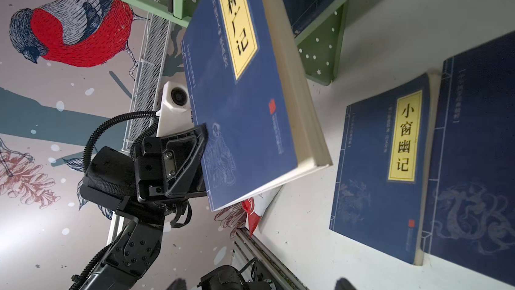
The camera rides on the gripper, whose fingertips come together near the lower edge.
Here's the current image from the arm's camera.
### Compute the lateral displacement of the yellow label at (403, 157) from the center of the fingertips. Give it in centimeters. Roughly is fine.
16 cm to the right

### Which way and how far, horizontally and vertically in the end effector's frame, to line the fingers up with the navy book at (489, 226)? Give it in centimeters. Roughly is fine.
18 cm to the right, then 2 cm down

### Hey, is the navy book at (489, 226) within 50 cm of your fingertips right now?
Yes

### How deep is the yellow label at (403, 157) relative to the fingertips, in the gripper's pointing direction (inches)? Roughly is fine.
6 in

